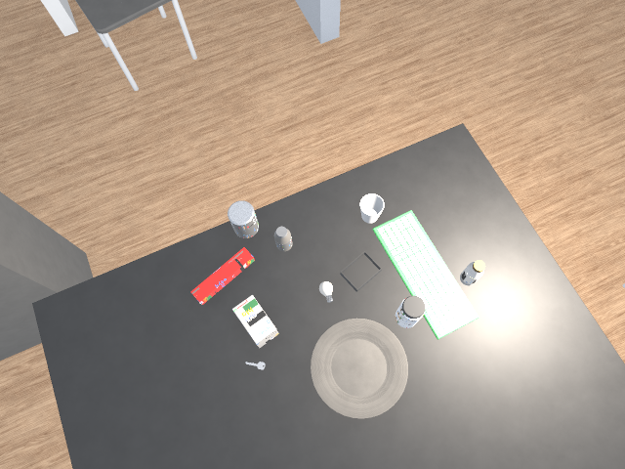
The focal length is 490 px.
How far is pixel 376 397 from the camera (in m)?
1.264

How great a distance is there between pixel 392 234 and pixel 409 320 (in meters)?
0.279

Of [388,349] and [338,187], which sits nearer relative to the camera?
[388,349]

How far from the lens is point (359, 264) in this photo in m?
1.400

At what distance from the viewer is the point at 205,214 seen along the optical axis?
97.56 inches

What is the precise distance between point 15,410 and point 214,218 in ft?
4.009

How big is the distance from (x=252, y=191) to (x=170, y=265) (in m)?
1.147

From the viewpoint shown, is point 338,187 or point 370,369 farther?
point 338,187

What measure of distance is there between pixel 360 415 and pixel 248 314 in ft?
1.264

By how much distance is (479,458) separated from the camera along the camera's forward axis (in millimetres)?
1214

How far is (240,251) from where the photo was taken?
1.389 m

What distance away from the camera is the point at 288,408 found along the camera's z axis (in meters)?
1.267

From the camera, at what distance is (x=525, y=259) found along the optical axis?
139.6 cm

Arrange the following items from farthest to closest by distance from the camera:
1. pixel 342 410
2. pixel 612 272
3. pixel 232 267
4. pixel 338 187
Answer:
1. pixel 612 272
2. pixel 338 187
3. pixel 232 267
4. pixel 342 410

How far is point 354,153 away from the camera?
2.583 m

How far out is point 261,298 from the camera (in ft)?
4.509

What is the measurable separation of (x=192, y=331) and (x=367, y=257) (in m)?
0.529

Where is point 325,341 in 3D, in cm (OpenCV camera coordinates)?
(3.5, 28.6, 131.3)

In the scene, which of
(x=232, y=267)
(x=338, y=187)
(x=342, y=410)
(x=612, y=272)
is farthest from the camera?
(x=612, y=272)

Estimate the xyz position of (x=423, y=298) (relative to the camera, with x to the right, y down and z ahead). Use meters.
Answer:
(0.304, 0.175, 1.345)

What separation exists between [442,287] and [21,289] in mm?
1459

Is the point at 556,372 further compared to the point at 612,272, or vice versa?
the point at 612,272

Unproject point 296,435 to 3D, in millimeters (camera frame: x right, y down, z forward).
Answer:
(-41, 509, 1244)
